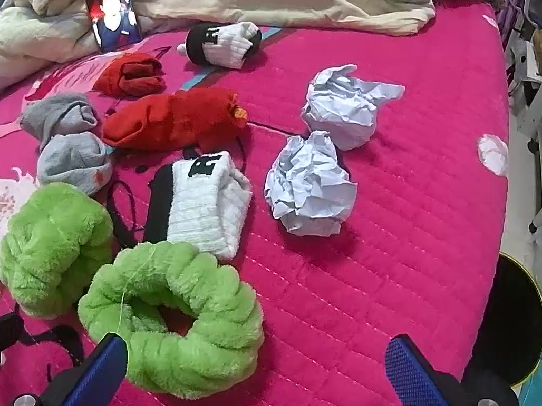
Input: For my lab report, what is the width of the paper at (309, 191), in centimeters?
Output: approximately 4.6 cm
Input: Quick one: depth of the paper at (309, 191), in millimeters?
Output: approximately 163 mm
